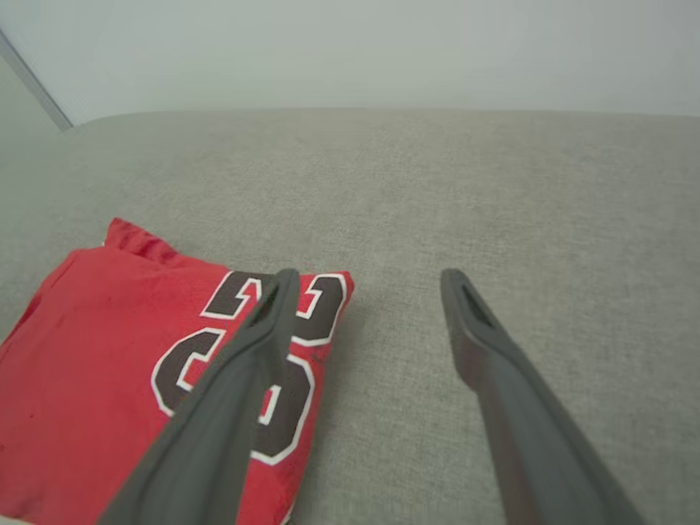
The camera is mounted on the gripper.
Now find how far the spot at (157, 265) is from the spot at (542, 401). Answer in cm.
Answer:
23.6
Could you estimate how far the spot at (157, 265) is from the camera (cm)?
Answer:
23.6
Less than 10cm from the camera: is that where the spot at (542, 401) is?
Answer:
Yep.
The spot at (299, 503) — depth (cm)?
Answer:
16.2
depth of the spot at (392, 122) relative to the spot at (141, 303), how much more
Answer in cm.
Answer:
16.4
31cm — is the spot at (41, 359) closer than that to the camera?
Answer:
Yep.
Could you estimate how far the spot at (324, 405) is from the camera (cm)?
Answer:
18.4
